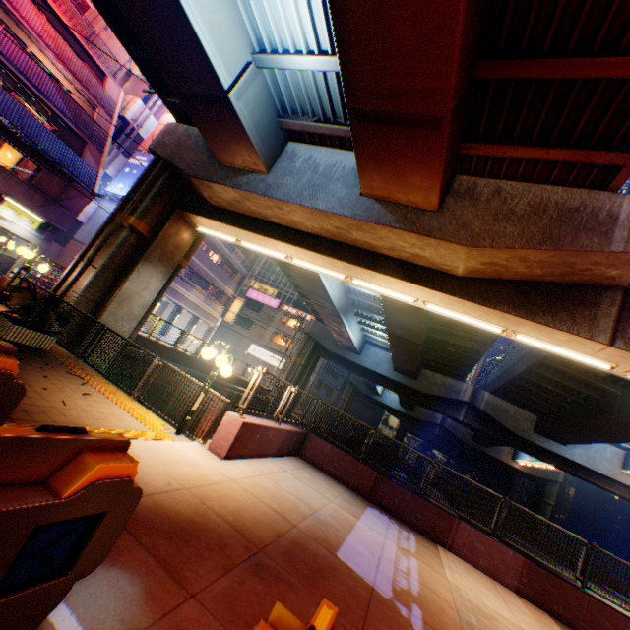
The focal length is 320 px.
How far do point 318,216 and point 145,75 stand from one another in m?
8.34

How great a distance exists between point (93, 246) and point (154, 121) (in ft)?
76.4

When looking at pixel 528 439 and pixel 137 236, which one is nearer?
pixel 137 236

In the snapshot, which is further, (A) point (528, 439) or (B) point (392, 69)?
(A) point (528, 439)

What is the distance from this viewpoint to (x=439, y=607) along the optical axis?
5.42 metres

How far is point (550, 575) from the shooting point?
8836 millimetres

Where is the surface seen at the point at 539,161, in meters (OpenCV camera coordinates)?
(5.27, -3.59, 7.38)

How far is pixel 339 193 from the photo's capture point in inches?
356

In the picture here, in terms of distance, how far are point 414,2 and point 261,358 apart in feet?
142

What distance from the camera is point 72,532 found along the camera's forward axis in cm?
194

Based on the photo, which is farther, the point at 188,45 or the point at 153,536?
the point at 188,45

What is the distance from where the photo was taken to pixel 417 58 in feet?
16.9

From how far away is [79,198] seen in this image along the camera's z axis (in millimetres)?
20594

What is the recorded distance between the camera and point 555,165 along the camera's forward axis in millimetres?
7340

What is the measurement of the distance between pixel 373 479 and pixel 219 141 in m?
12.2

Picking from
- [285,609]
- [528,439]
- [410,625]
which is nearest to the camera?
[285,609]

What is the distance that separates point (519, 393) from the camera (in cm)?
2342

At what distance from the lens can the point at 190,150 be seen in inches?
461

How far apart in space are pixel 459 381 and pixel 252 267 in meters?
26.5

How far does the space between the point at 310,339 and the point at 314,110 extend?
24.5m

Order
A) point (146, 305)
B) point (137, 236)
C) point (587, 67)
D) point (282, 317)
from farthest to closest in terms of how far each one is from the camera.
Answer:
point (282, 317) → point (146, 305) → point (137, 236) → point (587, 67)

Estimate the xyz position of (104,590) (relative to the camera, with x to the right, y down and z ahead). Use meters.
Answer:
(-1.70, 2.22, 2.54)

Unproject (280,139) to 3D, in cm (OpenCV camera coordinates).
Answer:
(-112, -562, 1007)
